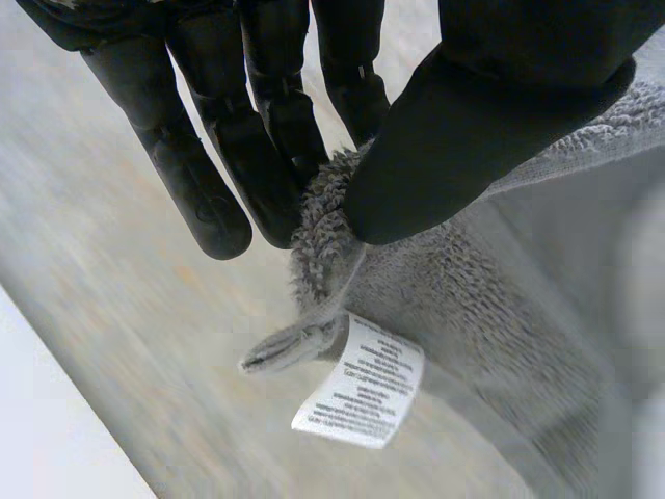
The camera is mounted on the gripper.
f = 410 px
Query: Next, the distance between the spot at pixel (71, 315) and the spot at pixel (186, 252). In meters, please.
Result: 0.195
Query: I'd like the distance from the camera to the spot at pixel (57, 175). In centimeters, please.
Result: 65.7
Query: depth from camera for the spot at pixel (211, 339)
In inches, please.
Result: 23.3
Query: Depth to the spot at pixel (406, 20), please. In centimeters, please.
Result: 69.7
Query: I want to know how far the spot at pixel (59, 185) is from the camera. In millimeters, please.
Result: 653
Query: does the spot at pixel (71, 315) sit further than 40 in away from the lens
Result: no
